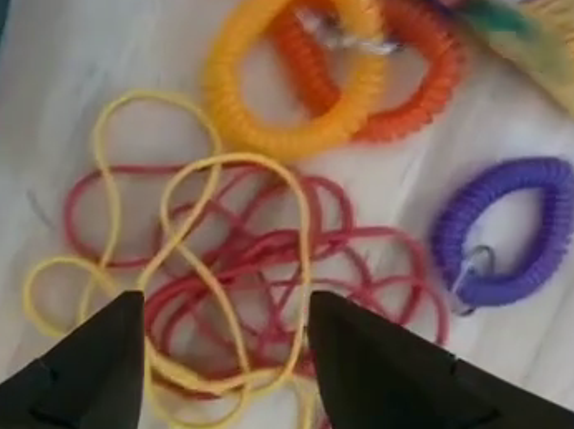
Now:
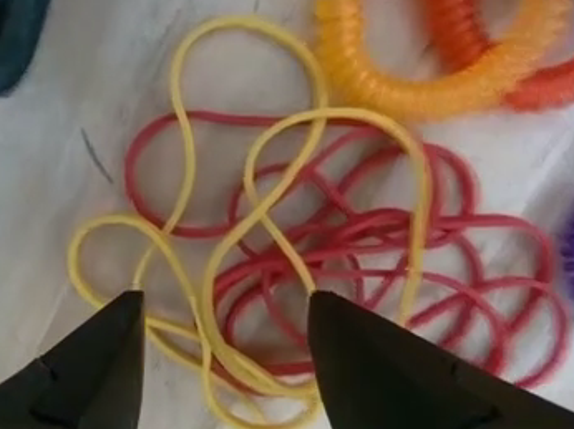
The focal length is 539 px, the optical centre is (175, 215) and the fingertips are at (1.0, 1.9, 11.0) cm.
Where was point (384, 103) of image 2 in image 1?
[264, 147]
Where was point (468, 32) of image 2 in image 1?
[323, 86]
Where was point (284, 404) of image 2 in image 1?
[221, 405]
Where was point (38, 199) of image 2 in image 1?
out of view
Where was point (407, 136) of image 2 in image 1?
[286, 171]
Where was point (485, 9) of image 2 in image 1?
[331, 69]
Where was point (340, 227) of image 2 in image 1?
[245, 249]
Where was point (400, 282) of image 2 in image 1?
[298, 289]
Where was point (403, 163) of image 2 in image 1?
[290, 192]
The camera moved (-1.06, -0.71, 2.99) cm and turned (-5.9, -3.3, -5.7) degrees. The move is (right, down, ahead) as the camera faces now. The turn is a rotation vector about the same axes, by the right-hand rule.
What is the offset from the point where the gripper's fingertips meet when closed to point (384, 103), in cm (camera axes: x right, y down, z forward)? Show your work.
In image 1: (264, 147)
Lens distortion: small
With the camera's turn undone = (264, 147) rotated by (5.9, 3.3, 5.7) degrees = (307, 100)
Disparity in x = 307 - 384 = -77 px
Pixels from centre = 307 - 175 = 132 px
Depth = (focal length * move right - pixels from centre * move ahead) / disparity = (539 * (-1.06) - 132 * 2.99) / (-77) = (-571.34 - 394.68) / (-77) = -966.02 / (-77) = 12.5 cm
Right of the camera = (x - centre x) * depth / focal length = (384 - 175) * 12.5 / 539 = 4.8 cm
Down from the camera = (y - centre y) * depth / focal length = (103 - 215) * 12.5 / 539 = -2.6 cm
Offset = (right, down, depth) - fingertips = (4.8, -2.6, 12.5) - (1.0, 1.9, 11.0) = (3.8, -4.5, 1.5) cm
Would the fingertips close on that exact spot? no
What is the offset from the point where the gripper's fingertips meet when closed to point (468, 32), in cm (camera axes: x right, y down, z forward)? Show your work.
In image 1: (323, 86)
Lens distortion: small
With the camera's turn undone = (323, 86) rotated by (5.9, 3.3, 5.7) degrees = (378, 41)
Disparity in x = 378 - 468 = -90 px
Pixels from centre = 378 - 175 = 203 px
Depth = (focal length * move right - pixels from centre * move ahead) / disparity = (539 * (-1.06) - 203 * 2.99) / (-90) = (-571.34 - 606.97) / (-90) = -1178.31 / (-90) = 13.1 cm
Right of the camera = (x - centre x) * depth / focal length = (468 - 175) * 13.1 / 539 = 7.1 cm
Down from the camera = (y - centre y) * depth / focal length = (32 - 215) * 13.1 / 539 = -4.4 cm
Offset = (right, down, depth) - fingertips = (7.1, -4.4, 13.1) - (1.0, 1.9, 11.0) = (6.1, -6.3, 2.1) cm
Would the fingertips close on that exact spot? no
